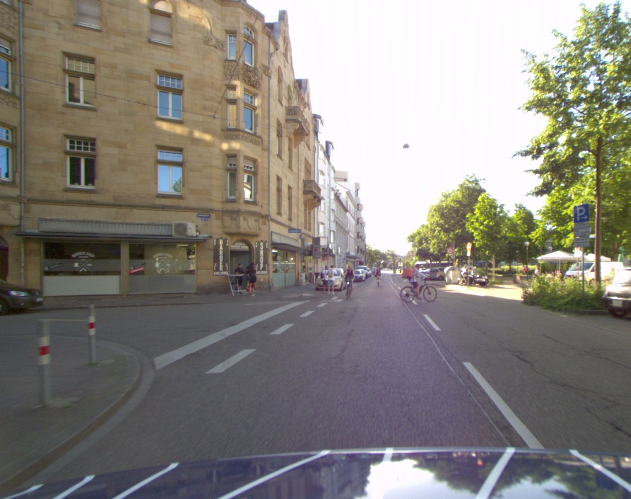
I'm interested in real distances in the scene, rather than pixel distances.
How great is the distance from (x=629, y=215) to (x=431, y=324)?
2881cm

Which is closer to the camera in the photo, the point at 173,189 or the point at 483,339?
the point at 483,339

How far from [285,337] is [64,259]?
19565mm

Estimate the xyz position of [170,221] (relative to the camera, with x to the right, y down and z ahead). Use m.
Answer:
(-7.03, -1.35, 20.36)

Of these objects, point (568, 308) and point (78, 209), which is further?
point (78, 209)

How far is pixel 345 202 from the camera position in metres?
65.7

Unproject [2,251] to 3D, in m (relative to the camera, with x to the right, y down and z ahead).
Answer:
(-13.38, 0.18, 19.20)

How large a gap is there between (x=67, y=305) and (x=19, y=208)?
4.83m

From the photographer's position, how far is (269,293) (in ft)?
71.9

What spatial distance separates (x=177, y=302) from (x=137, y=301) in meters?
2.16

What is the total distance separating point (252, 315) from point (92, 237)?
967 centimetres

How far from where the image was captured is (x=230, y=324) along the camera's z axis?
11414 mm

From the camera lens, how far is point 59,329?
1184cm

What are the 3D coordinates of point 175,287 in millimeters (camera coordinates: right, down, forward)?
(-6836, 2002, 20281)

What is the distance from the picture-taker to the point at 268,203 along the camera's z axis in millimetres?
23296

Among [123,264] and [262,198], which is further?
[262,198]

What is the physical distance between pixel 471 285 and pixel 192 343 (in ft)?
73.6

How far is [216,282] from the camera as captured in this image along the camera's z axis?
68.0 feet

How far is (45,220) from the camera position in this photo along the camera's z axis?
19280 millimetres

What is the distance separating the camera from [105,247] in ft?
78.7

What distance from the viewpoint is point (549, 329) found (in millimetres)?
8477

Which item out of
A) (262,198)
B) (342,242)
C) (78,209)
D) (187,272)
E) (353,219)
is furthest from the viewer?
(353,219)

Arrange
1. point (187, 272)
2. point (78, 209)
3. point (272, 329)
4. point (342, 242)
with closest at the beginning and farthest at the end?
point (272, 329), point (78, 209), point (187, 272), point (342, 242)
